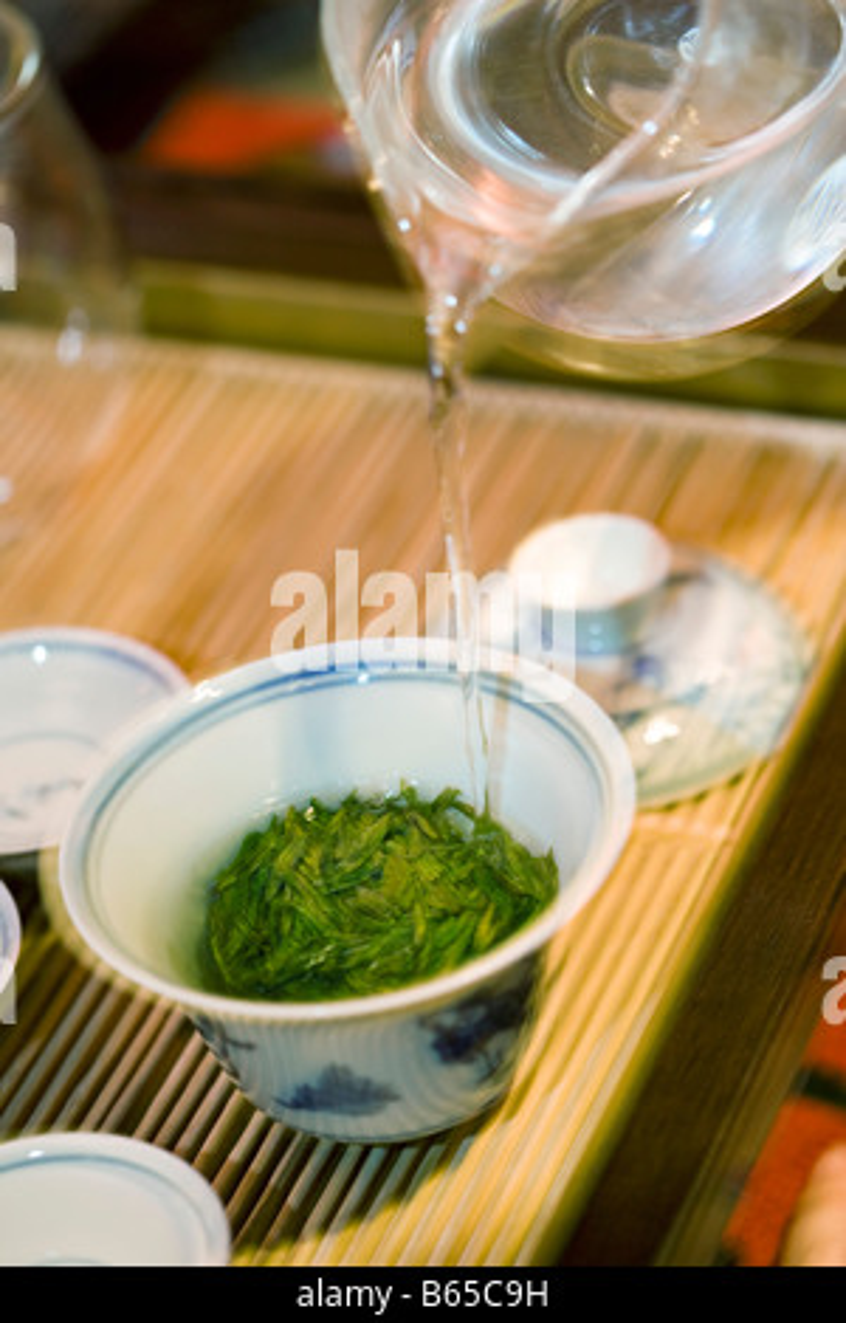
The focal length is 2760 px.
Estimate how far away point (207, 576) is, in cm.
61.3
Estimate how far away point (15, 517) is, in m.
0.640
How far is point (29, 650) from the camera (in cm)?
57.0
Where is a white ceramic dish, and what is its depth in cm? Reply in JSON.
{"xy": [325, 760], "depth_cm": 50.6}
